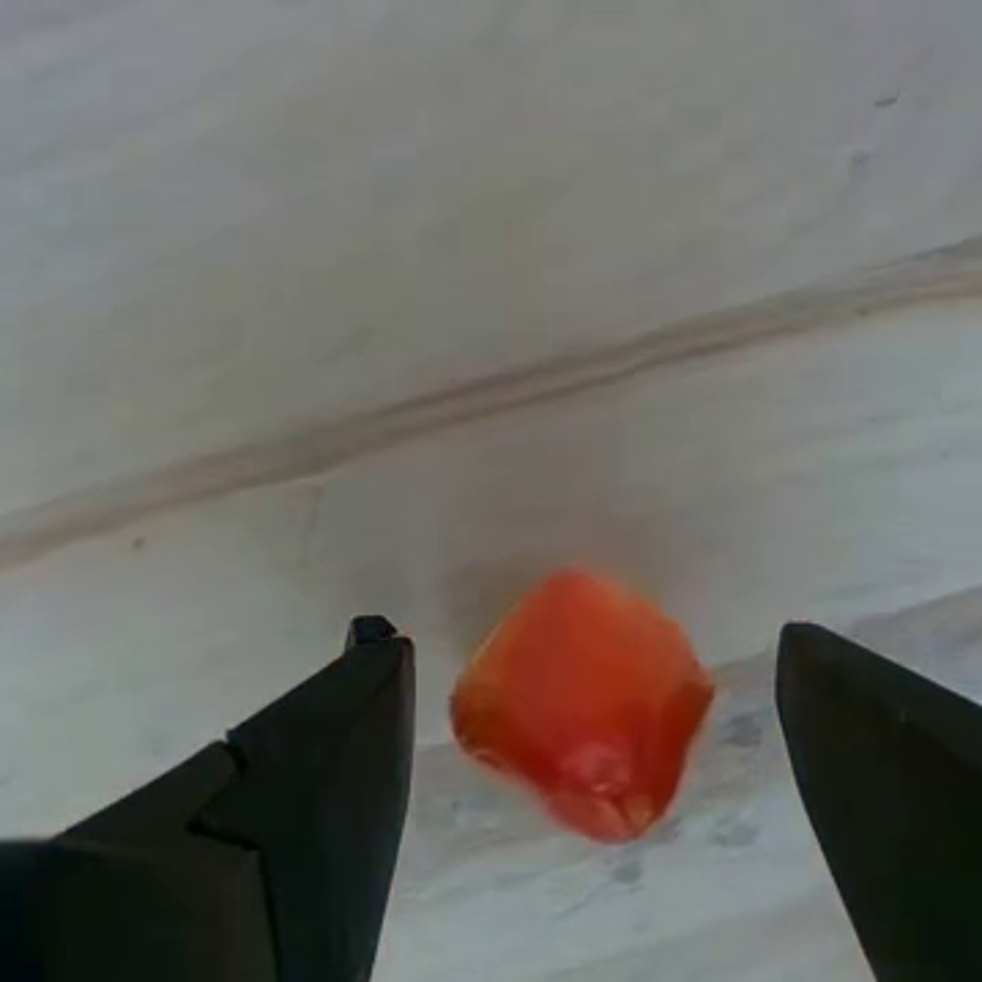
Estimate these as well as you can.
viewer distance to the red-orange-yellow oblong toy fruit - 99 mm
